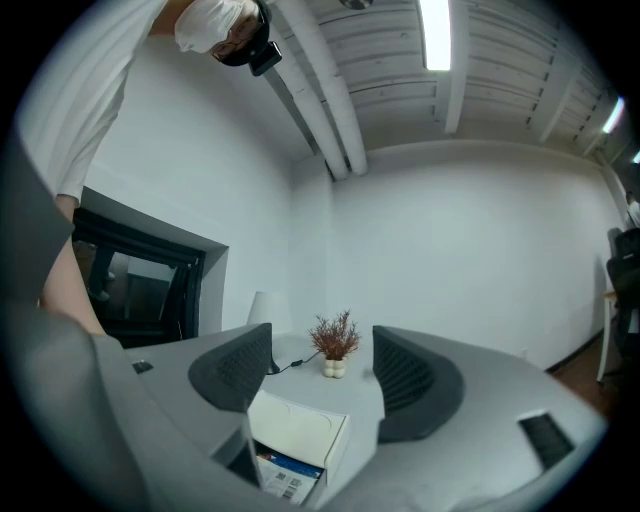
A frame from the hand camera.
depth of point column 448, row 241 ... 1.00 m
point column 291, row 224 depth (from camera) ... 1.39 m
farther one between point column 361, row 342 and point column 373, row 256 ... point column 373, row 256
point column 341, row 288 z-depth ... 1.27 m
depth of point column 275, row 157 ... 1.26 m
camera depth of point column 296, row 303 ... 1.18 m
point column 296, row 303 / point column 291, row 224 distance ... 0.72 m
